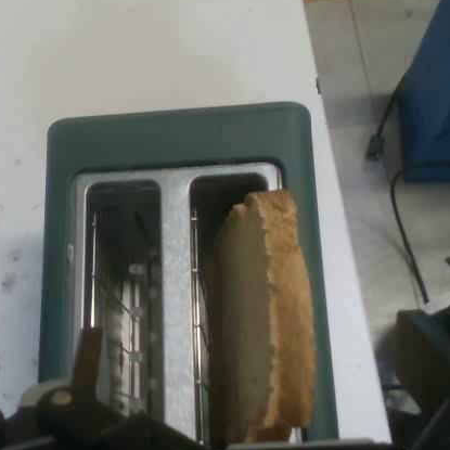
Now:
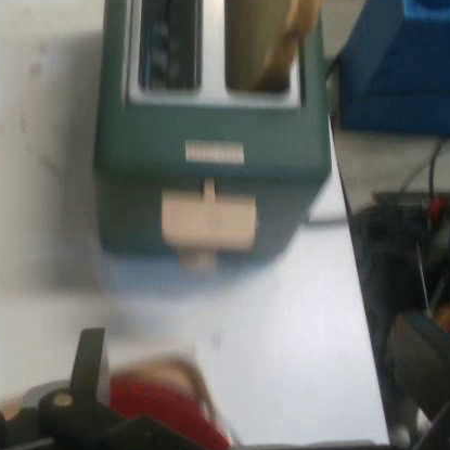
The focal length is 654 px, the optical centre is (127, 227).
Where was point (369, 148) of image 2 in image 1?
[439, 202]
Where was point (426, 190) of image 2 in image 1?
out of view
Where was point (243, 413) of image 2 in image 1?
out of view
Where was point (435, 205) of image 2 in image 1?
out of view
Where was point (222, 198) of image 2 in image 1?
out of view
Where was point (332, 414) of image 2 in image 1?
out of view
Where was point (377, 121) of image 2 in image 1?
[447, 174]
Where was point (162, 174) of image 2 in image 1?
out of view
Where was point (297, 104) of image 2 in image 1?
out of view
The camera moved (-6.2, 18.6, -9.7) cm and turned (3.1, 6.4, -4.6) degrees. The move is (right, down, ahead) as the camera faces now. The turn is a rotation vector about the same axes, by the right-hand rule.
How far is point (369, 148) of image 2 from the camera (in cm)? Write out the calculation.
In image 1: (439, 202)
Lens distortion: too large to triangulate
Estimated depth ≈ 112.6 cm
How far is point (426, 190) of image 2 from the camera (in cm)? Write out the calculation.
In image 1: out of view, so can't triangulate
Estimated depth ≈ 109.8 cm
